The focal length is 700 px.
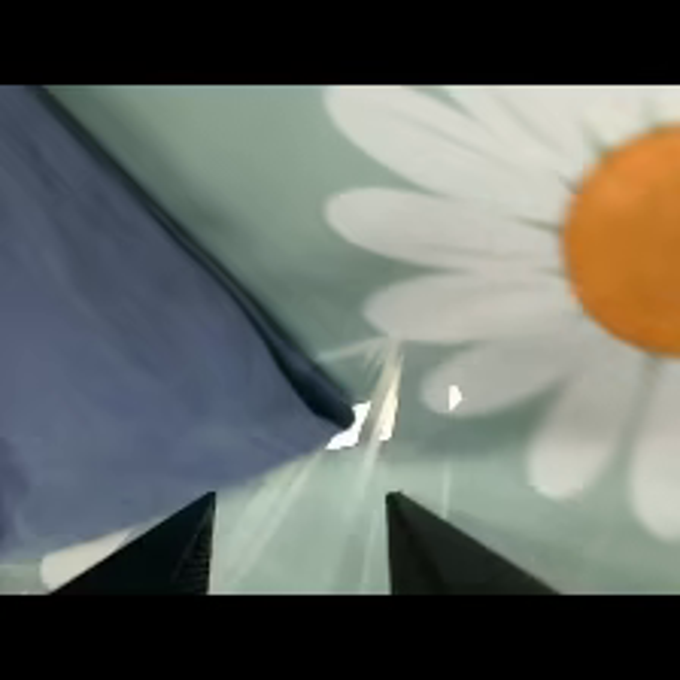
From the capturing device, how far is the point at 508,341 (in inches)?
5.63

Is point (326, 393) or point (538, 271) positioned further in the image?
point (326, 393)

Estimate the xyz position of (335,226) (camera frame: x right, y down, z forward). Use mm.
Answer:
(8, -32, 144)

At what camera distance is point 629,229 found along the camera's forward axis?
11.7cm

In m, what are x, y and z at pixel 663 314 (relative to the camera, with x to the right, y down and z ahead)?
(0.065, -0.011, 0.124)

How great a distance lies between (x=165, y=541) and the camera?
156mm

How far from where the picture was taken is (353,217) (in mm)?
141

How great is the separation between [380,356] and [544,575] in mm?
78

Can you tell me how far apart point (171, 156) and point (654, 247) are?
0.10 m

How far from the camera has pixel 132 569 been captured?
14.0cm

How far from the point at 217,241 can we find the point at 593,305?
0.08 meters

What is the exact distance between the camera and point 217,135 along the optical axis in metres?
0.14

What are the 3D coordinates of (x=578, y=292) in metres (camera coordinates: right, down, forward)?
(0.052, -0.016, 0.128)

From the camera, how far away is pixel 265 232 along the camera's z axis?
155 mm

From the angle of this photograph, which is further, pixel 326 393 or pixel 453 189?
pixel 326 393

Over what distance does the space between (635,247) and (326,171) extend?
0.06 meters

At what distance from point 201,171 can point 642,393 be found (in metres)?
0.10

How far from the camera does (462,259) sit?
135 mm

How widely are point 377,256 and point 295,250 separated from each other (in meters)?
0.02

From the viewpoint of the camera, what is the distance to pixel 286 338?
175 mm
